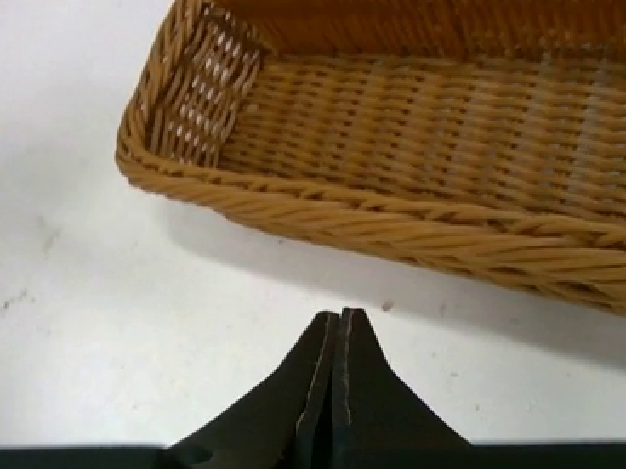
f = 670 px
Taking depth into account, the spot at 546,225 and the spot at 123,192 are 0.286 metres apart.
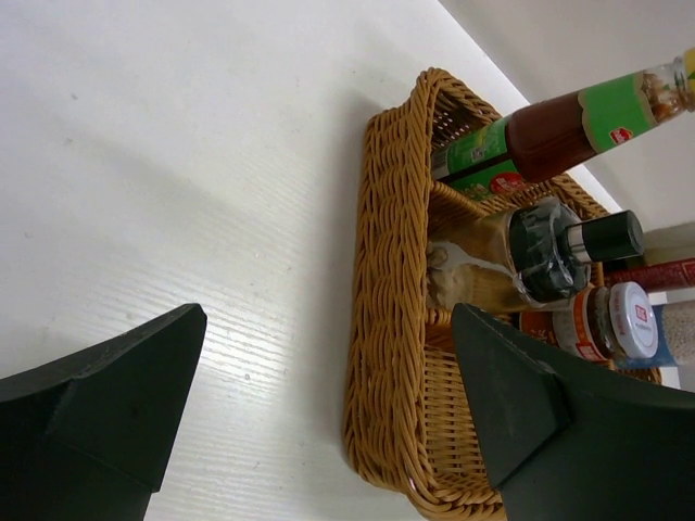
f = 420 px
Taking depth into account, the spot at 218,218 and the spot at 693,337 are 0.405 metres apart.
